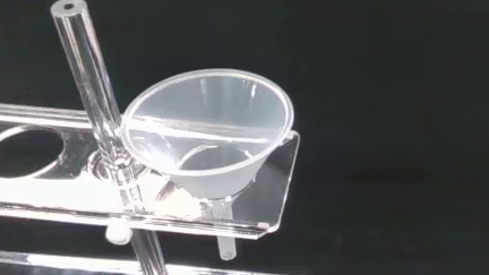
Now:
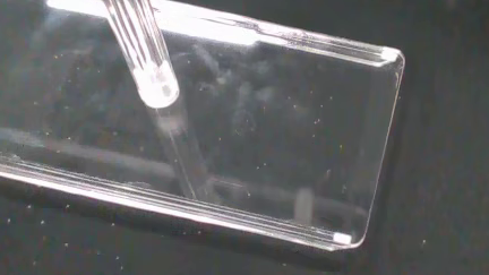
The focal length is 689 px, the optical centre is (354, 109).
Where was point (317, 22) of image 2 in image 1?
[260, 265]
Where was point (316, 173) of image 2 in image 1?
out of view
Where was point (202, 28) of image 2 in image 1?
out of view
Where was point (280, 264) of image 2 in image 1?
out of view
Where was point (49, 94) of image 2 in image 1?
out of view
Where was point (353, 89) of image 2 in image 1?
out of view
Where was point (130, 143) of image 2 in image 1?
out of view
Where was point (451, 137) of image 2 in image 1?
out of view
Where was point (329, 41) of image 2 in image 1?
out of view
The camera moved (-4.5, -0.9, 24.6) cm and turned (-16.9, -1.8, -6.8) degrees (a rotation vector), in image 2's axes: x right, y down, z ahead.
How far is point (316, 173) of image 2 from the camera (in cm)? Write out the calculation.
Same point in image 1: out of view, so can't triangulate
Depth ≈ 28.5 cm
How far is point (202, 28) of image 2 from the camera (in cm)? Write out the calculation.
Same point in image 1: out of view, so can't triangulate
Depth ≈ 31.8 cm
